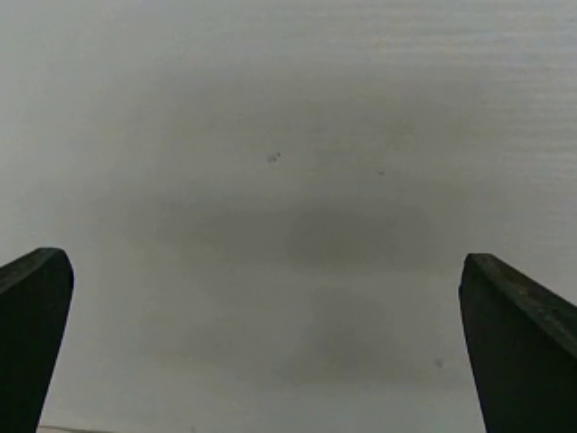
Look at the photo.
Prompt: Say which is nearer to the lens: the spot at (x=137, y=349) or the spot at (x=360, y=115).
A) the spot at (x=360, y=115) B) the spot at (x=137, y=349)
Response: A) the spot at (x=360, y=115)

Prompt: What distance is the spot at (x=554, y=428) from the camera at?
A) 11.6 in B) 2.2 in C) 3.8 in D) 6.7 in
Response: C) 3.8 in

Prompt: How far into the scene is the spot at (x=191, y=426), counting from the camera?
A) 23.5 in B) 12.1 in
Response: B) 12.1 in

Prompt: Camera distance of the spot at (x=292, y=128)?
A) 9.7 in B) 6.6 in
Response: A) 9.7 in

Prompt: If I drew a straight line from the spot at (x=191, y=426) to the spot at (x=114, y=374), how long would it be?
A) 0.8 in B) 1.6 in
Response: B) 1.6 in

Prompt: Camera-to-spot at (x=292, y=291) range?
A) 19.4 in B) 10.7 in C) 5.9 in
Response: B) 10.7 in

